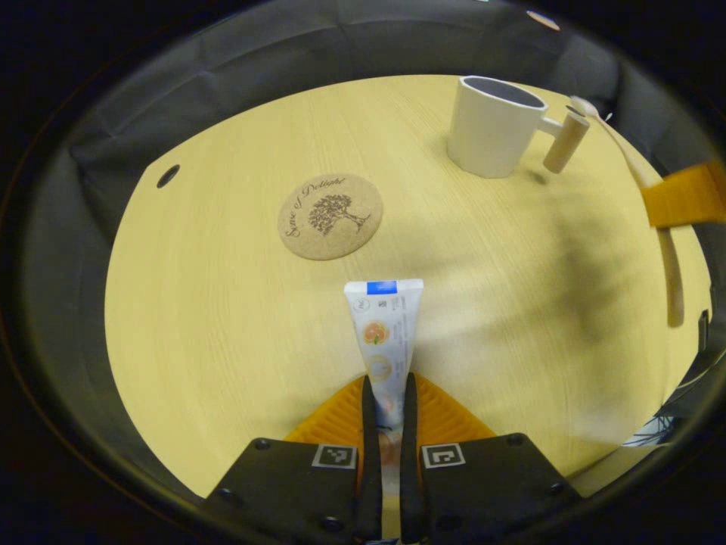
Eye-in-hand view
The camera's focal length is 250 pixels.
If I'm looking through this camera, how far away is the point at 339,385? 13.7 cm.
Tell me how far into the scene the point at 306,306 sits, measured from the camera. 16.1 cm.
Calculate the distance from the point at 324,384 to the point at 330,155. 23.6 cm.
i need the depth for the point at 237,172 24.0 cm.
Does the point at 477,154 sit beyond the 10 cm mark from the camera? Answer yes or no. Yes.
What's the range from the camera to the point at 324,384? 13.8 cm.
